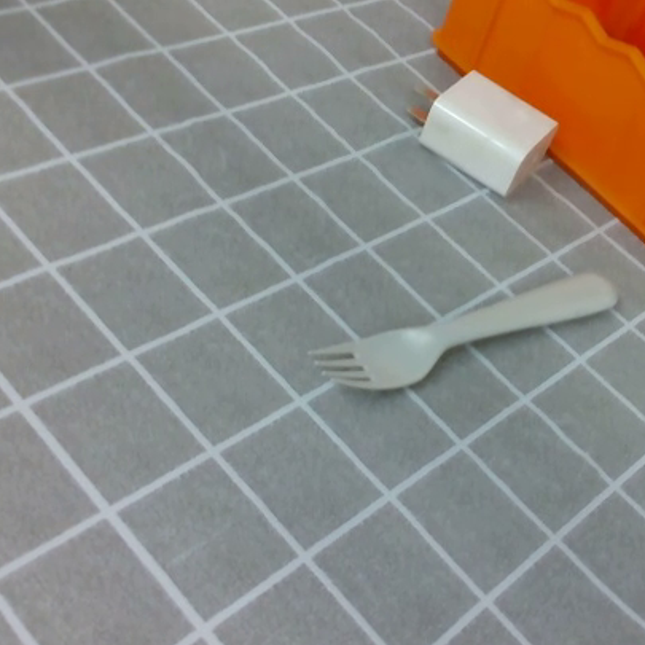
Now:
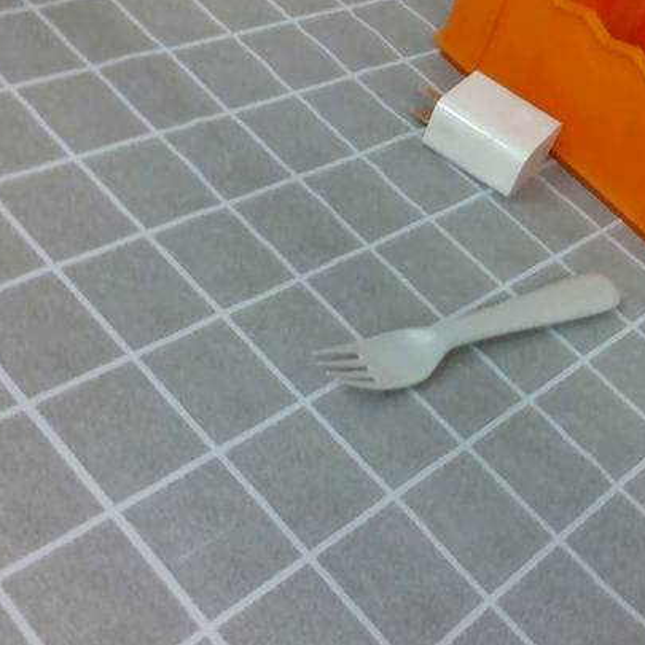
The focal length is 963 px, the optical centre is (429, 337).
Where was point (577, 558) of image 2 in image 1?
[574, 558]
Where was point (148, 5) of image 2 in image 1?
[144, 5]
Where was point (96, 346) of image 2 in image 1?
[91, 346]
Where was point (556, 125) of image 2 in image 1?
[553, 124]
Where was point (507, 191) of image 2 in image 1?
[504, 191]
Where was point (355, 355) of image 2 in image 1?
[352, 355]
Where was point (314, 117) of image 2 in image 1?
[311, 116]
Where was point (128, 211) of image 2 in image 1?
[123, 210]
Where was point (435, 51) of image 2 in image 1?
[432, 51]
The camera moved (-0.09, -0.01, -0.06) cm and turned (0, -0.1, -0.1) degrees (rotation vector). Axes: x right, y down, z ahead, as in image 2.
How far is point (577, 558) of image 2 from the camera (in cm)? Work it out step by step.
Match in image 1: (574, 558)
Lens distortion: small
Corrected for the turn = (574, 558) rotated by (0, 0.1, 0.1) degrees = (575, 558)
Shift in x = 575 − 577 = -2 px, too small to triangulate
Depth ≈ 32.6 cm
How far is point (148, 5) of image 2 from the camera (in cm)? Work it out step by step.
Match in image 1: (144, 5)
Lens distortion: small
Corrected for the turn = (144, 5) rotated by (0, 0.1, 0.1) degrees = (146, 5)
Shift in x = 146 − 148 = -2 px, too small to triangulate
Depth ≈ 45.5 cm
